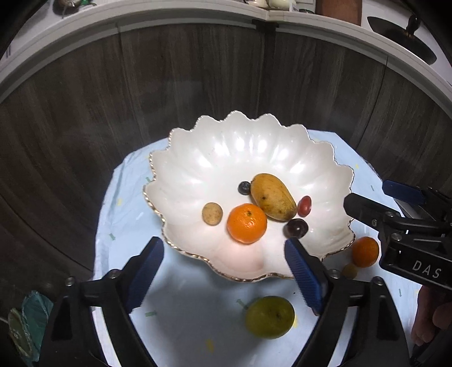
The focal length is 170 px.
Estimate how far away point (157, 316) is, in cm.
14.3
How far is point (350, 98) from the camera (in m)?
0.325
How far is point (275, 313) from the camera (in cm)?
12.1
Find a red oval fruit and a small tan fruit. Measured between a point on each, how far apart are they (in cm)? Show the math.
Red oval fruit: pixel (305, 204), depth ~ 22.3 cm
Small tan fruit: pixel (212, 212), depth ~ 20.4 cm
Offset across the image ~ 12.6 cm
Depth offset = 22.3 - 20.4 = 1.9 cm
Straight-line distance = sqrt(offset across the image**2 + depth offset**2) = sqrt(12.6**2 + 1.9**2) = 12.7 cm
